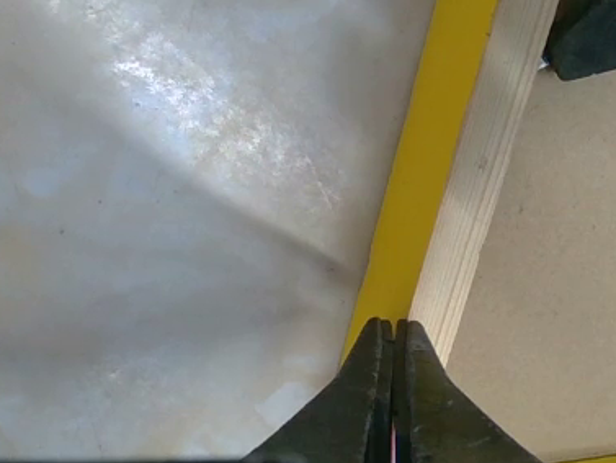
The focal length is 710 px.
Need depth of the spot at column 339, row 418 from the camera.
1: 6.0cm
2: 9.2cm
Answer: 2: 9.2cm
Compare the depth of the spot at column 409, row 429 and the spot at column 54, row 36; which is closer to the camera?
1: the spot at column 409, row 429
2: the spot at column 54, row 36
Answer: 1: the spot at column 409, row 429
camera to the spot at column 146, row 89 distance pls
1: 13.0cm
2: 3.0cm
3: 26.9cm
4: 6.2cm
Answer: 1: 13.0cm
In this image, is the spot at column 12, row 138 over 8.8cm away from the camera?
1: Yes
2: No
Answer: 1: Yes
Quick one: how much further out is the spot at column 177, row 450 than the spot at column 175, row 92?
1: 4.1cm
2: 6.5cm
3: 2.6cm
Answer: 3: 2.6cm
Estimate the distance that separates the spot at column 339, row 418 and the spot at column 146, row 89.
1: 7.0cm
2: 3.7cm
3: 13.1cm
Answer: 1: 7.0cm
How far from the spot at column 177, row 450 is the spot at column 12, row 138?
1: 7.5cm
2: 17.4cm
3: 11.4cm
4: 4.9cm
Answer: 1: 7.5cm
